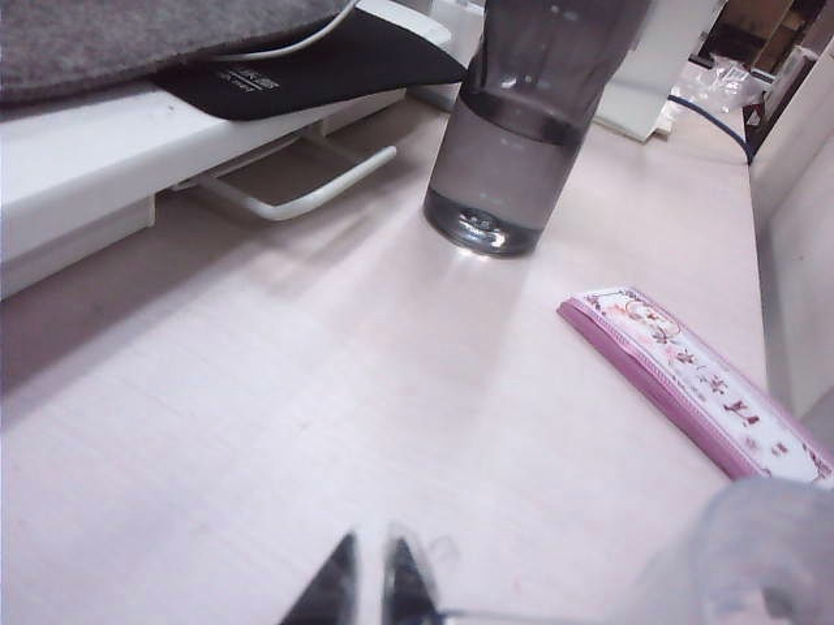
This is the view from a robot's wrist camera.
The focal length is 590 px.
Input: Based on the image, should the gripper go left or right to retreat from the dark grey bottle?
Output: left
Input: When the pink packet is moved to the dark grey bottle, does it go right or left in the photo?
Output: left
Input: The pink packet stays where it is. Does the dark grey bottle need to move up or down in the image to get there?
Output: down
